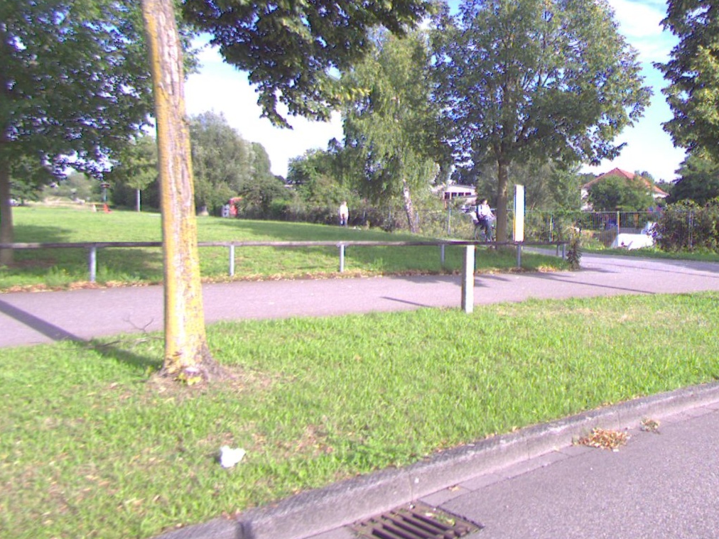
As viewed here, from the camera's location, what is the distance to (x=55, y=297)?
10.4 m

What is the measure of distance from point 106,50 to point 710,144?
9.70 metres

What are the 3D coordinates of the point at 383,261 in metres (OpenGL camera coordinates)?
(0.55, 0.16, -15.28)

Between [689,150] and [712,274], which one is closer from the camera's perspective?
[689,150]

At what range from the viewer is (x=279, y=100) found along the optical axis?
8.37 metres

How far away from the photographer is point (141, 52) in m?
11.7

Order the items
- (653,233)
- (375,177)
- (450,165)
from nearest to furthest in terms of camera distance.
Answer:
1. (450,165)
2. (653,233)
3. (375,177)

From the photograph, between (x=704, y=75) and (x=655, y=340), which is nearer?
(x=655, y=340)

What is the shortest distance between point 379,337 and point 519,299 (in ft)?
14.2

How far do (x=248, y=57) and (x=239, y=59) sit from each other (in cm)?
41

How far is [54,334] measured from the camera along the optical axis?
7.92m

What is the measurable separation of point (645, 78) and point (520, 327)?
11422mm

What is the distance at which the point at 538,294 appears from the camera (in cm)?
1199

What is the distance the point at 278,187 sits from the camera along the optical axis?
67555 mm

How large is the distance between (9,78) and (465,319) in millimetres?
9104

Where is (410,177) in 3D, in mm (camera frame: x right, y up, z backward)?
(2806, 4817, -38133)

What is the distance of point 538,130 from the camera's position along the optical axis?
17.1 m

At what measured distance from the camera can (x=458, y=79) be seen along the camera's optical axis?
17680 mm

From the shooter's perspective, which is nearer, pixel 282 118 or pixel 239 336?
pixel 239 336

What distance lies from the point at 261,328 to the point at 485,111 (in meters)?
10.3

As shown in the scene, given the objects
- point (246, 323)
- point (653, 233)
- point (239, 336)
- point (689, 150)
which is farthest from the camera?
point (653, 233)

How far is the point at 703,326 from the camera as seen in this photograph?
891 cm

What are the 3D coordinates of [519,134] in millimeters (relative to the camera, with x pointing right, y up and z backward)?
(4321, 3503, -18542)
